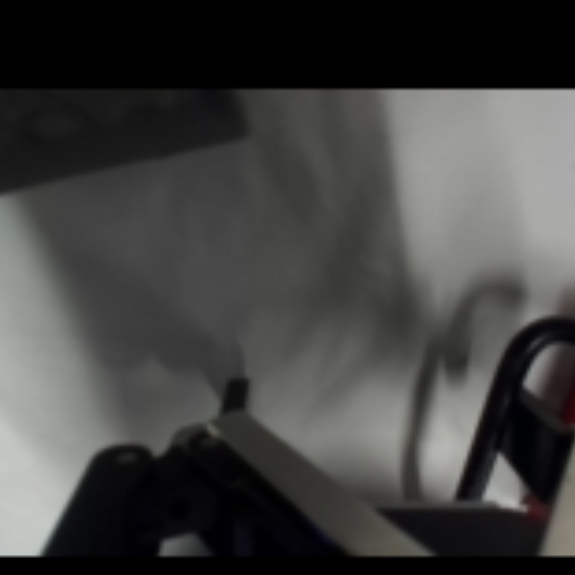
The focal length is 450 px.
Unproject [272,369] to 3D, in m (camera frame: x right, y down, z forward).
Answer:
(-0.005, 0.030, 0.160)

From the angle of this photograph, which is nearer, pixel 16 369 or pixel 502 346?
pixel 16 369

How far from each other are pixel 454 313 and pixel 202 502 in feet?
0.38

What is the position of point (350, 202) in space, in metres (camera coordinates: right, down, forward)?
(0.020, -0.027, 0.149)

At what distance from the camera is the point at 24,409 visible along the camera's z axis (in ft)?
0.48

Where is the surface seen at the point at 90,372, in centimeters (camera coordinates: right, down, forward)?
(-6.6, 2.9, 14.7)

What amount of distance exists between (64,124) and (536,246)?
0.15 meters

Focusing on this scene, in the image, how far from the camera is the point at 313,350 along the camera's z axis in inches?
6.33

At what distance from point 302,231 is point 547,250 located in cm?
9.2

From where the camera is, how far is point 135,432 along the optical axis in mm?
156

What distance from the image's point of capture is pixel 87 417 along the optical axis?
15.2 centimetres

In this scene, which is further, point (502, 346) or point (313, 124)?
point (502, 346)

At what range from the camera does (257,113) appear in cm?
13.6

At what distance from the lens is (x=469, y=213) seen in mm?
158

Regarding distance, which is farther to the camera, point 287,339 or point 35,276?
point 287,339

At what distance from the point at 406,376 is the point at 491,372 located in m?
0.04

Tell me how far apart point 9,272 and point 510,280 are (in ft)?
0.56

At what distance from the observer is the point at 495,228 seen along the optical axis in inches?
6.35

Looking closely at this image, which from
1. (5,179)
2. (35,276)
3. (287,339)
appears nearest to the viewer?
(5,179)

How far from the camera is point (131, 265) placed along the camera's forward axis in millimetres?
141

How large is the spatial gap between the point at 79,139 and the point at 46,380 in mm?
94

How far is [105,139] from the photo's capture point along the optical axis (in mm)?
85

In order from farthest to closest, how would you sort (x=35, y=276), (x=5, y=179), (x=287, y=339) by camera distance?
(x=287, y=339), (x=35, y=276), (x=5, y=179)
